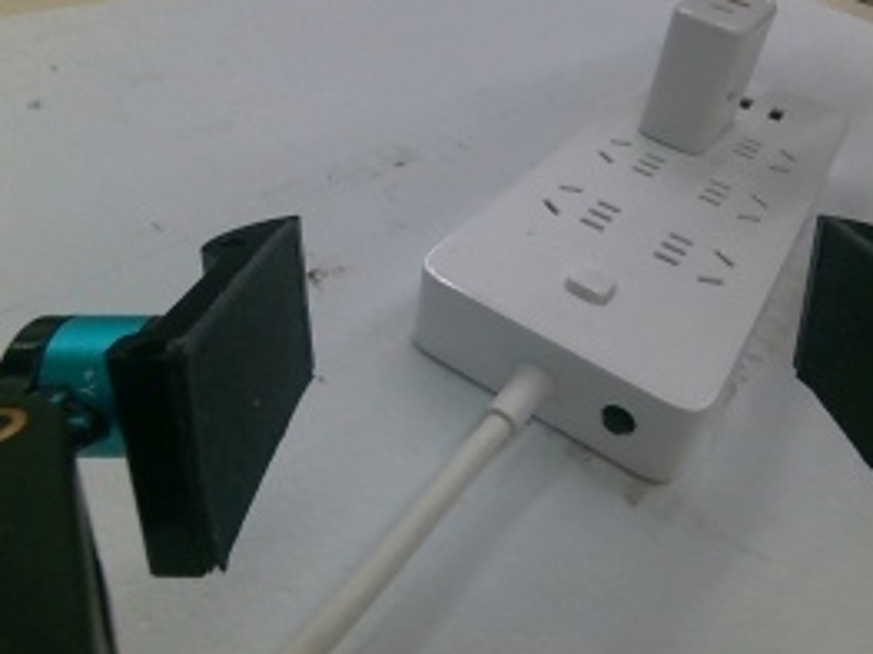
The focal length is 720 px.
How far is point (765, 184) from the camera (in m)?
0.262
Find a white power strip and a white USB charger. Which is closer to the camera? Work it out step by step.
White power strip: pixel (642, 297), depth ≈ 20.2 cm
White USB charger: pixel (705, 64), depth ≈ 25.3 cm
Depths: 20.2 < 25.3
Answer: white power strip
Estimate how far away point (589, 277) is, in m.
0.201
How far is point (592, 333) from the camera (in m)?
0.187
